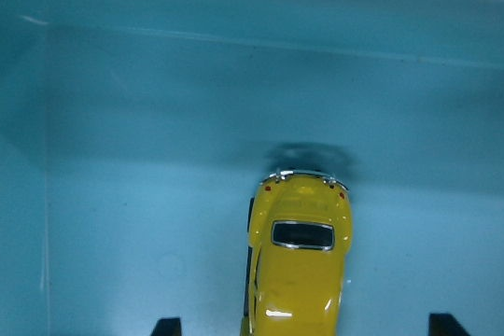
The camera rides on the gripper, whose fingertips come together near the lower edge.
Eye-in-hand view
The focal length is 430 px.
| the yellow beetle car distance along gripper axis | 2cm |
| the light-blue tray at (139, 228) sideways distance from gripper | Left: 8cm |
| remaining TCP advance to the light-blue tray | 6cm |
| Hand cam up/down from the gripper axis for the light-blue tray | Up |
